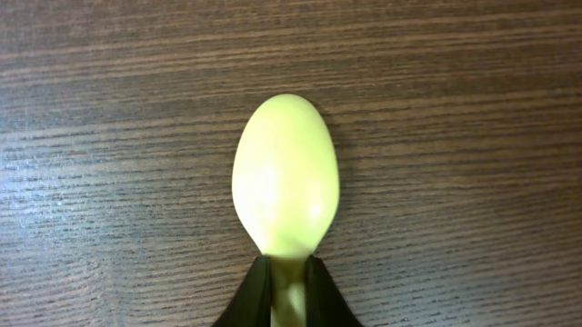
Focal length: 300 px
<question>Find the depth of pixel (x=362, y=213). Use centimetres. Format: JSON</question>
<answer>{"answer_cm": 10.1}</answer>
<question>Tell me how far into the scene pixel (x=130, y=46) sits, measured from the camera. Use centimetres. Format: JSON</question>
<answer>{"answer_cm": 9.9}</answer>
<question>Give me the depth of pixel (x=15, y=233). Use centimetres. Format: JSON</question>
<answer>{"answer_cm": 9.6}</answer>
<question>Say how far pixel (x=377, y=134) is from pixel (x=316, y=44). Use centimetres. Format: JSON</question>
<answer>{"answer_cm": 3.8}</answer>
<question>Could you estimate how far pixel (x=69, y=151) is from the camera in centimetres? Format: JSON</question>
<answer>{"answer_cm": 9.7}</answer>
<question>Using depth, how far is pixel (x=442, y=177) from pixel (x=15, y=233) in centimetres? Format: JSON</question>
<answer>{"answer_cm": 14.5}</answer>
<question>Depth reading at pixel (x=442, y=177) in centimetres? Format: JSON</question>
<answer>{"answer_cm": 10.2}</answer>
